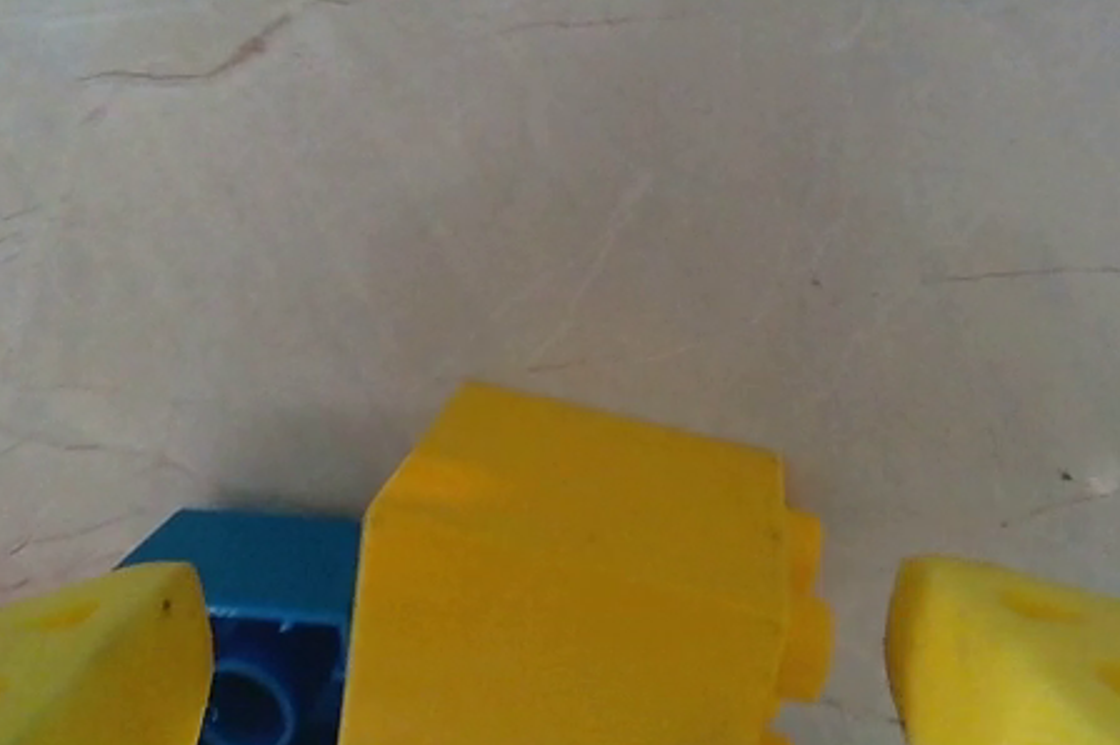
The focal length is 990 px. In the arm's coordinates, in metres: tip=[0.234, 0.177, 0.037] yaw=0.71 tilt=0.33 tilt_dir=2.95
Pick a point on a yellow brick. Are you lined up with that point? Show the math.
Yellow brick: pixel (578, 613)
Going straight down, the gripper lands at: (544, 611)
Gap right in the image ~ 0.004 m
Gap up in the image ~ 0.003 m
Image right, in the arm's axes = (cos(yaw), sin(yaw)) = (cos(0.71), sin(0.71)) = (0.758, 0.652)
Image up, in the arm's axes = (-sin(yaw), cos(yaw)) = (-0.652, 0.758)
Move = gap right * image right + gap up * image up = 0.004 * (0.758, 0.652) + 0.003 * (-0.652, 0.758) = (0.001, 0.005) m
Target = tip + move = (0.234, 0.177) + (0.001, 0.005) = (0.235, 0.182) m
Distance to move = sqrt(0.001**2 + 0.005**2) = 0.005 m
Lined up (within 0.02 m)? 0.005 < 0.02, so yes
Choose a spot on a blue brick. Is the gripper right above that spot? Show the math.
Blue brick: pixel (251, 701)
Going straight down, the gripper lands at: (544, 611)
Gap right in the image ~ -0.036 m
Gap up in the image ~ -0.020 m
Image right, in the arm's axes = (cos(yaw), sin(yaw)) = (cos(0.71), sin(0.71)) = (0.758, 0.652)
Image up, in the arm's axes = (-sin(yaw), cos(yaw)) = (-0.652, 0.758)
Move = gap right * image right + gap up * image up = -0.036 * (0.758, 0.652) + (-0.020) * (-0.652, 0.758) = (-0.014, -0.039) m
Target = tip + move = (0.234, 0.177) + (-0.014, -0.039) = (0.220, 0.138) m
Distance to move = sqrt((-0.014)**2 + (-0.039)**2) = 0.041 m
Lined up (within 0.02 m)? 0.041 >= 0.02, so no
